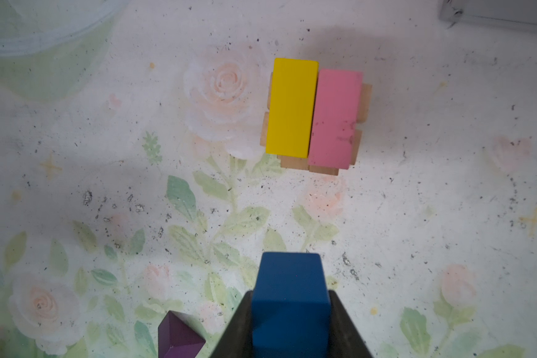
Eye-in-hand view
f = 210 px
**Question:** the pink block at 336,116, width
Answer in a sentence.
**Answer:** I'd estimate 2.9 centimetres.

**Question:** camera to the yellow block at 291,106 distance pls
Answer in a sentence.
**Answer:** The camera is 14.0 centimetres from the yellow block at 291,106.

**Question:** How far is the pink block at 336,116 to the blue block at 290,302? Tell me briefly.
**Answer:** Looks like 10.7 centimetres.

